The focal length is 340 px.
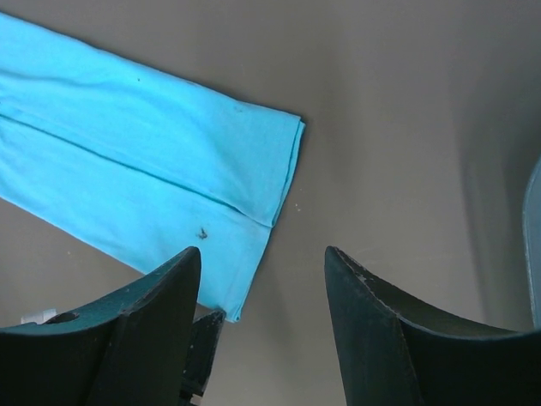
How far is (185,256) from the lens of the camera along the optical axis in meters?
0.125

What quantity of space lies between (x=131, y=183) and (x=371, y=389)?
333 mm

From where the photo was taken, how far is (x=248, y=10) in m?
0.283

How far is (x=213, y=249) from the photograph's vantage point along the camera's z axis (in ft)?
1.125

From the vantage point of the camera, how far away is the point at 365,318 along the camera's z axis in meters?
0.089

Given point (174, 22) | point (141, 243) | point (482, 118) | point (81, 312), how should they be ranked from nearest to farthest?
point (81, 312), point (482, 118), point (174, 22), point (141, 243)

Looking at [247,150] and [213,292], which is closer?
[247,150]

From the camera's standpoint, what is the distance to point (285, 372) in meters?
0.350

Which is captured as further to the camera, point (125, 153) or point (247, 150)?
point (125, 153)

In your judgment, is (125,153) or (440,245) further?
(125,153)

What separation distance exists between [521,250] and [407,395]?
251mm

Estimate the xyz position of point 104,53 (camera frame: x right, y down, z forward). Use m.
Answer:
(-0.166, -0.149, 0.334)

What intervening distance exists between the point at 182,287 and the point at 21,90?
0.399 metres

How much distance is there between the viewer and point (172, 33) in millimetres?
309

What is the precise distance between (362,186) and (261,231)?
10.2cm

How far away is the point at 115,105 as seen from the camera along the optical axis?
342mm

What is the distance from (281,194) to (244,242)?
63mm

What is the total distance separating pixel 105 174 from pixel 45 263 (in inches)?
6.98

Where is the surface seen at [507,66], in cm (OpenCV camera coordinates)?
(16.6, -9.5, 23.3)

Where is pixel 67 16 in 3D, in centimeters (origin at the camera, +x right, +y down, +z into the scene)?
(-20.9, -19.2, 34.3)

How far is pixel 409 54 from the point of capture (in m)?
0.251

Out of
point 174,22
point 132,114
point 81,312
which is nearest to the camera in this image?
point 81,312

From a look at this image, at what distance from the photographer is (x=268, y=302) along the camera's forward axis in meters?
0.338
